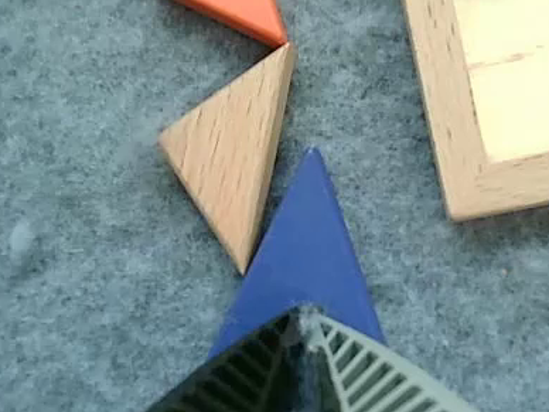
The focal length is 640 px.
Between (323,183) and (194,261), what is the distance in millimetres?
35

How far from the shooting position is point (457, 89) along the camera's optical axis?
12.5 cm

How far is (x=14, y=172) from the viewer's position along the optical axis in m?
0.154

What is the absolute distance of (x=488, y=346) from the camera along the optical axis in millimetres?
126

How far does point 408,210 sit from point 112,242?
66 mm

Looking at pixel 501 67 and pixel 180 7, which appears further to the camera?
pixel 180 7

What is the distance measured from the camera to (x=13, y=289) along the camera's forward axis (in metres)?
0.151

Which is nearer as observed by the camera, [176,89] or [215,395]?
[215,395]

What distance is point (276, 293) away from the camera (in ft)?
0.422

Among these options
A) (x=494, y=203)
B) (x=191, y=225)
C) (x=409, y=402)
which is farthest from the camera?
(x=191, y=225)

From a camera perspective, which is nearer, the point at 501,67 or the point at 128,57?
the point at 501,67

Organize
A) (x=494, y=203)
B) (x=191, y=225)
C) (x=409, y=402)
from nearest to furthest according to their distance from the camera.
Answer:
(x=409, y=402) < (x=494, y=203) < (x=191, y=225)

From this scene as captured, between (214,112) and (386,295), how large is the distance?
0.171 feet

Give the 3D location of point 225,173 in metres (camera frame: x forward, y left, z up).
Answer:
(0.133, 0.010, 0.007)

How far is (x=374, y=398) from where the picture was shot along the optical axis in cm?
9.6

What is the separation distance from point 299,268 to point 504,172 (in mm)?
45

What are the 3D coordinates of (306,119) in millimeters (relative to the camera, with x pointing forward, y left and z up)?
(140, -7, 19)

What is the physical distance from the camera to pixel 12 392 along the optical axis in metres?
0.149

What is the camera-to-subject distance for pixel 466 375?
0.127 m

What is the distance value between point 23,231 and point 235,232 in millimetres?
53

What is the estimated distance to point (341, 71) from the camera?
0.139m

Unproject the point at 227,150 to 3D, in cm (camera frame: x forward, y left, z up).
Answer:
(13.3, 1.0, 1.1)

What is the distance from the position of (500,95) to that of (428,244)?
0.034 metres
